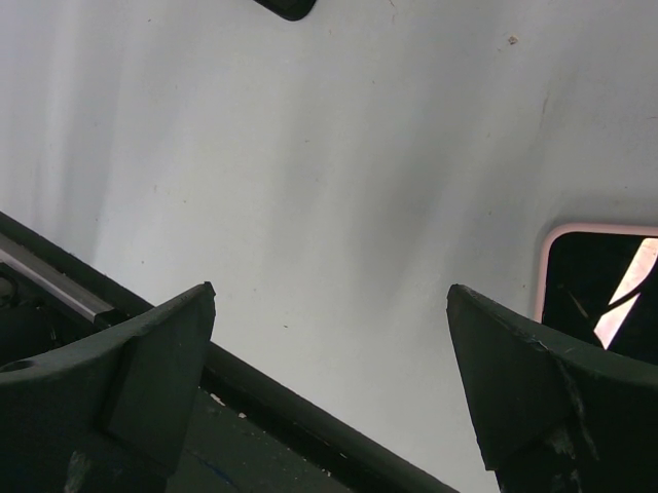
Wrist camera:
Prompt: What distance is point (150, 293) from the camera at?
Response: 0.340 m.

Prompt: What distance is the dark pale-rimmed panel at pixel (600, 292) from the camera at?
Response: 0.191 m.

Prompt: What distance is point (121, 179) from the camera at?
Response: 0.337 m.

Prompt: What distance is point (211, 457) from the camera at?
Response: 0.326 m.

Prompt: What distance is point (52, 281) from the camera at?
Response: 0.391 m.

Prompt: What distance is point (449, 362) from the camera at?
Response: 0.236 m.

